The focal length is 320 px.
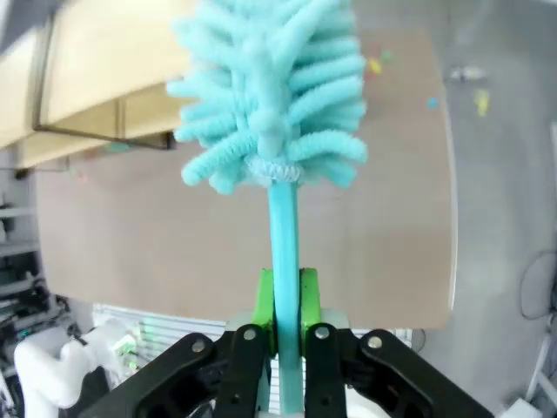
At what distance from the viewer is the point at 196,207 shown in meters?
0.670

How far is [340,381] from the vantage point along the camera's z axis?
0.080 meters

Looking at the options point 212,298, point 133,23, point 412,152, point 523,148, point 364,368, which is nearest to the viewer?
point 364,368

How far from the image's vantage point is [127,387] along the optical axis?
0.080 m

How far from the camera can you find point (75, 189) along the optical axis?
2.563 feet

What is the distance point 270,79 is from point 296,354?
10.3 cm

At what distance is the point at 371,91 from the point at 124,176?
1.982 feet

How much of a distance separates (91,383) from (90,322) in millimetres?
482

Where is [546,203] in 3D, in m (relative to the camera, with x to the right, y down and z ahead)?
(1.264, -0.059, 1.108)

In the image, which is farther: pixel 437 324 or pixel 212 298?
pixel 212 298

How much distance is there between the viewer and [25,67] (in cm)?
36.2

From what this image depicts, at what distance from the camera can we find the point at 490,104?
1.144 metres

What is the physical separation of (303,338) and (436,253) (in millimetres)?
519

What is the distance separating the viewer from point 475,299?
1.254m

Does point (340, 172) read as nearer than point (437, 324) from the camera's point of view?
Yes

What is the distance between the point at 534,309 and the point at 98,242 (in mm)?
1853

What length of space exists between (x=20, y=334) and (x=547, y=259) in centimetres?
336.4

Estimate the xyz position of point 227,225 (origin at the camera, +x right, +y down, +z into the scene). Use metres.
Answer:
(-0.107, 0.021, 0.654)

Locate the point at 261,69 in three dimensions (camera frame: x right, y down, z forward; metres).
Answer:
(-0.005, -0.045, 0.090)

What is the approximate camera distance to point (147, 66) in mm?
293

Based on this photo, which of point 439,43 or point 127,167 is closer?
point 127,167

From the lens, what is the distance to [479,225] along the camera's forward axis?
122.2 centimetres

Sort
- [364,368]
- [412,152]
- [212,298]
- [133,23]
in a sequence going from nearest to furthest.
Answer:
1. [364,368]
2. [133,23]
3. [412,152]
4. [212,298]
